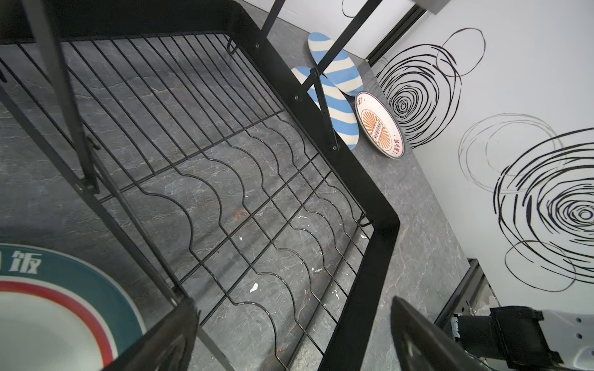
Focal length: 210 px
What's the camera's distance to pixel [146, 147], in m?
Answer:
Approximately 0.22 meters
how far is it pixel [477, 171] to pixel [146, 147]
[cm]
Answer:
Approximately 79 centimeters
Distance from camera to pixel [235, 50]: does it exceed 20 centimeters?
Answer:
Yes
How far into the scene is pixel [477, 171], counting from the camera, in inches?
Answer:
Approximately 24 inches
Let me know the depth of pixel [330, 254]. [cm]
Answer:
Approximately 31 centimeters
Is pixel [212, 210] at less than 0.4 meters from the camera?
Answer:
Yes
